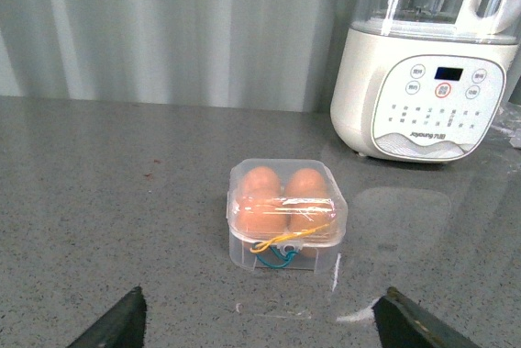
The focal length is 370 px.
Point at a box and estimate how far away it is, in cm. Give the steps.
Position in the image: (287, 207)
Edge pixels: (226, 212), (345, 217)
Size in pixels = sqrt((345 - 226)**2 + (217 - 212)**2) = 119 px
Actual size ~ 9.9 cm
Depth = focal length * actual size / size in pixels = 370 * 9.9 / 119 = 30.8 cm
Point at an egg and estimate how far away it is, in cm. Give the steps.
Position in the image: (305, 180)
Edge pixels: (285, 187), (323, 177)
Size in pixels = sqrt((323 - 285)**2 + (187 - 177)**2) = 39 px
Actual size ~ 3.5 cm
Depth = focal length * actual size / size in pixels = 370 * 3.5 / 39 = 33.2 cm
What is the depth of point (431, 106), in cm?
46.0
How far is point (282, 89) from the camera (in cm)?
72.3
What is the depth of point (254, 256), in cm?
31.0
